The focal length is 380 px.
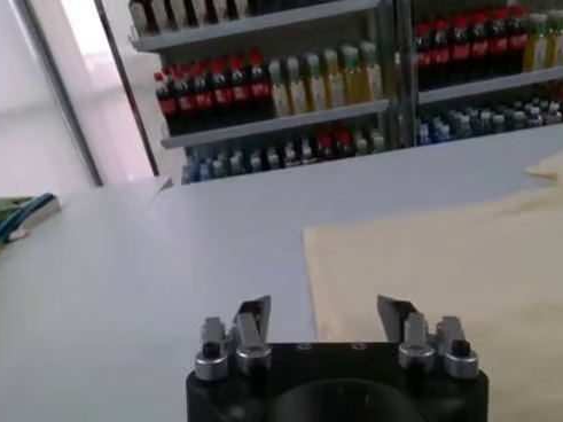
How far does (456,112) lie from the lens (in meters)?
1.543

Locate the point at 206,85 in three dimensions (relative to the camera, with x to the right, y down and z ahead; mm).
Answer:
(-278, -471, 1445)

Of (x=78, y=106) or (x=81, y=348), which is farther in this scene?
(x=78, y=106)

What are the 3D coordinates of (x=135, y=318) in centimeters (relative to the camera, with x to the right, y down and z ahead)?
(-15.3, 11.3, 40.4)

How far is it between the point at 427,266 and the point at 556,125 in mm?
487

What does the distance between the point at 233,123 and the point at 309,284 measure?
46.51 inches

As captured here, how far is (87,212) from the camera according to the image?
70.7 centimetres

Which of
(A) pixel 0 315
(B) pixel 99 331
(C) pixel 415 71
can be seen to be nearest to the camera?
(B) pixel 99 331

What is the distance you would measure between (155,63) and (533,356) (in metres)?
1.867

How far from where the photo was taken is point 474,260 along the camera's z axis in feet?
1.225

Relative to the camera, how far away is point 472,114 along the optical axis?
1.503 m

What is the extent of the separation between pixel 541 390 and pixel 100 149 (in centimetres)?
240.4

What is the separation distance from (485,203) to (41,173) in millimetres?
2410

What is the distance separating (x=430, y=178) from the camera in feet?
1.852

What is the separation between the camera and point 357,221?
19.31 inches

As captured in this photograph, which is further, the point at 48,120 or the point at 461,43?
the point at 48,120

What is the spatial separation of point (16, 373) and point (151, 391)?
0.151 m

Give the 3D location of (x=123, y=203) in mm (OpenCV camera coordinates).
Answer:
(-291, -14, 714)

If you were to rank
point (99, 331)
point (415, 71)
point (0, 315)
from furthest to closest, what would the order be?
1. point (415, 71)
2. point (0, 315)
3. point (99, 331)

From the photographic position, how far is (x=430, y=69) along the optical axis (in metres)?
1.406

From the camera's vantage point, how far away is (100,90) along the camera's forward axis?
2120mm

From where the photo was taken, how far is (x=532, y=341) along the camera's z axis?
0.903 ft
